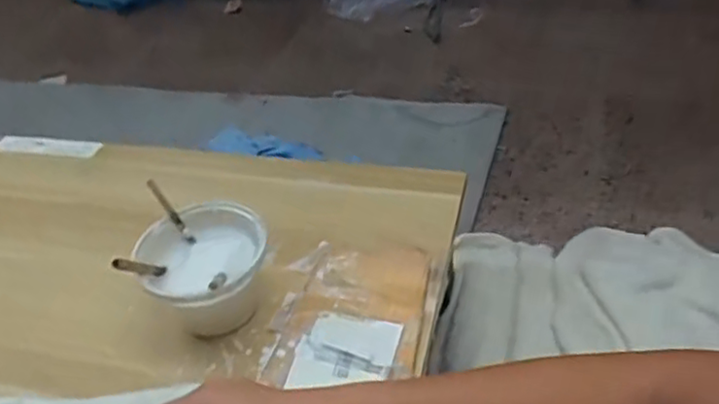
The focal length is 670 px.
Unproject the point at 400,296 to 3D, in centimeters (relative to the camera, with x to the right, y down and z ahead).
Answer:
(3.6, 8.3, 58.6)

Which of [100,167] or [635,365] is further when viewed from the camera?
[100,167]

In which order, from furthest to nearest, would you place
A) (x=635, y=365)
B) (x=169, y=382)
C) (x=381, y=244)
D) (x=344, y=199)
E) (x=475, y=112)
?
(x=475, y=112), (x=344, y=199), (x=381, y=244), (x=169, y=382), (x=635, y=365)

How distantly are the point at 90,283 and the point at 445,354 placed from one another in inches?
14.58

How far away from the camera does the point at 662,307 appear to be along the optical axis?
2.380 feet

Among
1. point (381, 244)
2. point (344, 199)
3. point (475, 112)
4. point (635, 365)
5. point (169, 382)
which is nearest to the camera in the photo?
point (635, 365)

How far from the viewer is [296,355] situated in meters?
0.549

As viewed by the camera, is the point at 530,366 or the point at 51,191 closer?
the point at 530,366

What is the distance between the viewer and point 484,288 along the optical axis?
0.758 m

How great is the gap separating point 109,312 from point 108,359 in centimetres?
5.1

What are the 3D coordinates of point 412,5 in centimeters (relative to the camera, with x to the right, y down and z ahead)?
(19.2, -71.3, 242.5)

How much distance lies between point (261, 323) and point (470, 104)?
159.2cm

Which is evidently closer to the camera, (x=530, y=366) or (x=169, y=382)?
(x=530, y=366)

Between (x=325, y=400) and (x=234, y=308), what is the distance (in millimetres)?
175

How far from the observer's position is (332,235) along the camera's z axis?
66.2 cm

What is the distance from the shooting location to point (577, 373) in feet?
1.351

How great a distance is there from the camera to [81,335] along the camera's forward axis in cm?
59.4

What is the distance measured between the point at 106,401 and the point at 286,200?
27.3 centimetres

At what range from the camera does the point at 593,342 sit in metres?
0.699

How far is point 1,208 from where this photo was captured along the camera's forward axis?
2.453 feet

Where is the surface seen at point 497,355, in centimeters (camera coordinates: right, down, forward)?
(14.6, 16.3, 70.6)

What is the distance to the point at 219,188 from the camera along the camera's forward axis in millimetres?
738

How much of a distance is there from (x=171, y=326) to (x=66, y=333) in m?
0.098
